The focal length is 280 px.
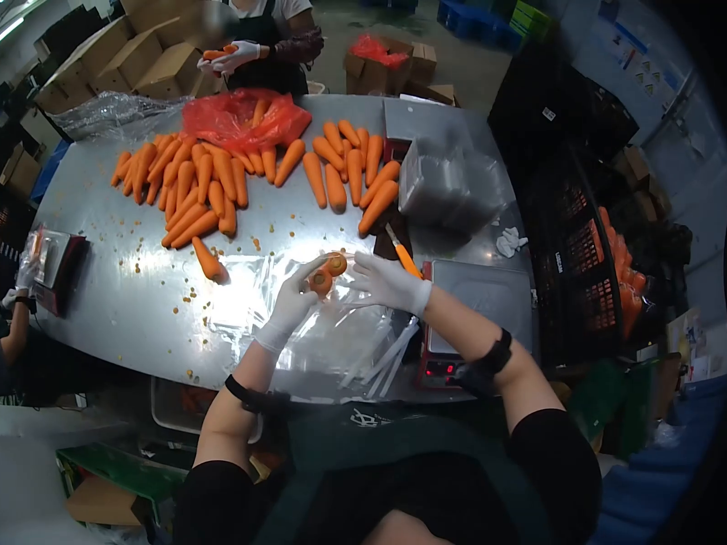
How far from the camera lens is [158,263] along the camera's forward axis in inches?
26.96

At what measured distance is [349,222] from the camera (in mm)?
795

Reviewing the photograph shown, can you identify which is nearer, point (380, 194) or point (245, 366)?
point (245, 366)

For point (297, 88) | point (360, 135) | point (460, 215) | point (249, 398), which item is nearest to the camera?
point (249, 398)

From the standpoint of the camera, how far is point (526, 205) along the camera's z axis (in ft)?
3.251

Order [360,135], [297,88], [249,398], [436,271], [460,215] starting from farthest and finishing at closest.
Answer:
[297,88]
[360,135]
[460,215]
[436,271]
[249,398]

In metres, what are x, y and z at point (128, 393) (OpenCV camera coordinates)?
(-1.147, 0.629, 0.928)

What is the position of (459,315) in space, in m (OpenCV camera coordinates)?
(0.142, 0.062, 0.389)

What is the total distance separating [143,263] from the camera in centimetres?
67.8

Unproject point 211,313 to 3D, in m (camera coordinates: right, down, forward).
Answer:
(-0.401, 0.111, 0.657)

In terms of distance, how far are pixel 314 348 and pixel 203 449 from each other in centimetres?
38.0

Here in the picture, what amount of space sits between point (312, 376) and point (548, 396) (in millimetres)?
512

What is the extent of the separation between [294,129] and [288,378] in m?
0.770

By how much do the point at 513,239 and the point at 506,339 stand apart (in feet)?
1.792

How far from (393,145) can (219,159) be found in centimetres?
54.9

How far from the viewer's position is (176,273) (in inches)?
26.88

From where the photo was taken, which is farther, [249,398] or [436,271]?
[436,271]

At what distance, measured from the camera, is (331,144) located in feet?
2.653

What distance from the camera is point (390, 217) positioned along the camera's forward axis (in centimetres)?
77.0

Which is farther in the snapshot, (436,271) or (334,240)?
(334,240)

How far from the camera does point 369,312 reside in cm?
70.3

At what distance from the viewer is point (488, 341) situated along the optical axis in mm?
379

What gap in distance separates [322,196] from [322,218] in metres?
0.066
